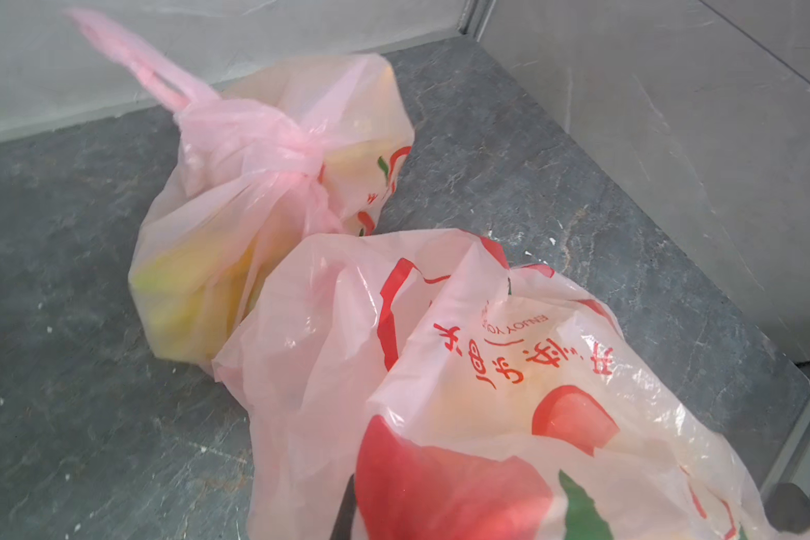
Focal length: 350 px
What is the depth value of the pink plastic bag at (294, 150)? 0.234 m
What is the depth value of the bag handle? 0.237 m
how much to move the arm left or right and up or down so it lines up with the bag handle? Left by 0.135 m, up by 0.102 m
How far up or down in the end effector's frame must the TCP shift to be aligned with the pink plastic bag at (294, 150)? Up by 0.065 m
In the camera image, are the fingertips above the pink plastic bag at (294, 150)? No
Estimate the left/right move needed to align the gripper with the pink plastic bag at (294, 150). Left by 0.052 m
